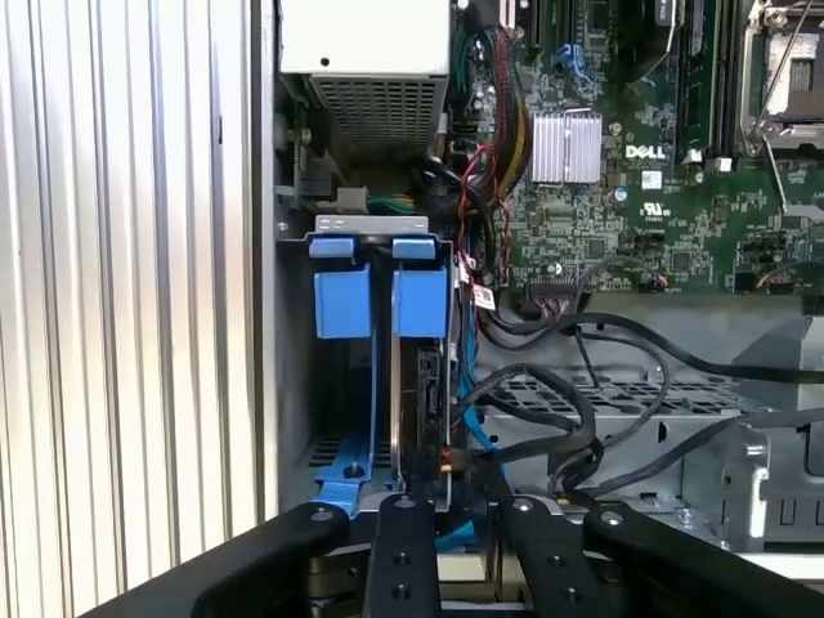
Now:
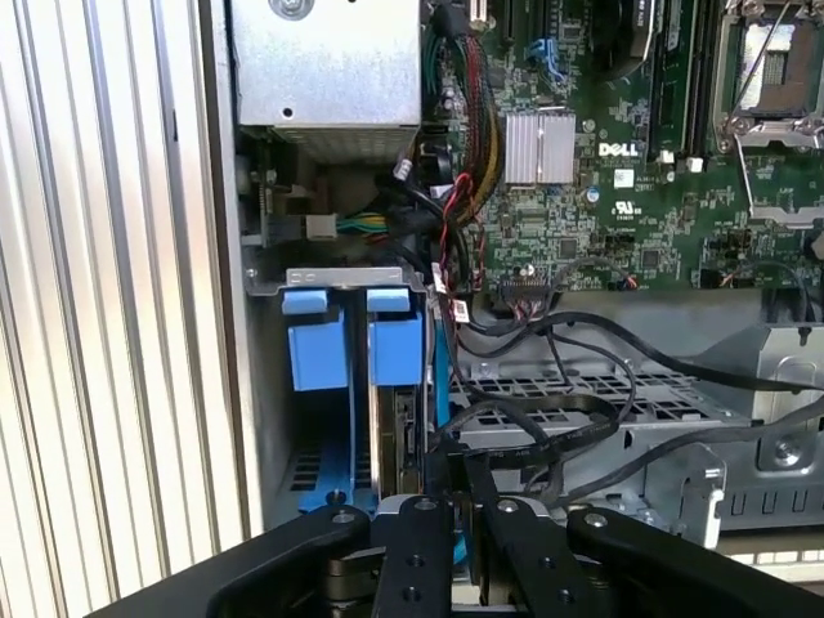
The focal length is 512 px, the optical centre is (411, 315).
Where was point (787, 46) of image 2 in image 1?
[812, 55]
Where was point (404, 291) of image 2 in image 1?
[430, 241]
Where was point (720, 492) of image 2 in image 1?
[764, 471]
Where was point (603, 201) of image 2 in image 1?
[631, 202]
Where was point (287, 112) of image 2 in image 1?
[324, 62]
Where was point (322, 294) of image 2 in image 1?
[349, 241]
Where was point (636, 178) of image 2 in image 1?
[664, 180]
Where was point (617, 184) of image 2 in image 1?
[645, 186]
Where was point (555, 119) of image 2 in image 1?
[582, 120]
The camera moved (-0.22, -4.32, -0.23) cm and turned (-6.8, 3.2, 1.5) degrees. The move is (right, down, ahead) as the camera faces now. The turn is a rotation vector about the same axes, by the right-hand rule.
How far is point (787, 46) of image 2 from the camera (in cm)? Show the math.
Same point in image 1: (812, 55)
Lens distortion: small
With the camera's turn undone = (812, 55) rotated by (6.8, -3.2, -1.5) degrees = (786, -24)
Disparity in y = -24 - 46 = -70 px
Pixels from centre = -24 - 315 = -339 px
Depth = (focal length × move down - pixels from centre × move ahead) / disparity = (512 × (-4.32) - (-339) × (-0.23)) / (-70) = (-2211.84 - 77.97) / (-70) = -2289.81 / (-70) = 32.7 cm
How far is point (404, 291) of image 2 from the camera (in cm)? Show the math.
Same point in image 1: (430, 241)
Lens distortion: small
With the camera's turn undone = (430, 241) rotated by (6.8, -3.2, -1.5) degrees = (399, 178)
Disparity in y = 178 - 291 = -113 px
Pixels from centre = 178 - 315 = -137 px
Depth = (focal length × move down - pixels from centre × move ahead) / disparity = (512 × (-4.32) - (-137) × (-0.23)) / (-113) = (-2211.84 - 31.51) / (-113) = -2243.35 / (-113) = 19.9 cm
